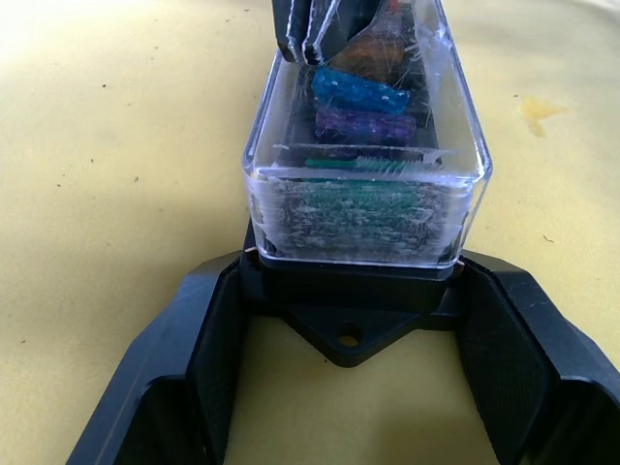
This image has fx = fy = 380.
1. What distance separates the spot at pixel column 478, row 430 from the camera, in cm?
7.9 centimetres.
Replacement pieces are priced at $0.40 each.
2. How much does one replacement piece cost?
$0.40
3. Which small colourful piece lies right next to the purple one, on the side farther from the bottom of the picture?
the blue piece
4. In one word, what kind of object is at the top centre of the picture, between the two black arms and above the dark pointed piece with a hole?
box
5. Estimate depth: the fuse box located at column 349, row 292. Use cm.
7.7 centimetres.
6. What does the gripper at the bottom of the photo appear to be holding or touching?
a clear plastic box with a black base
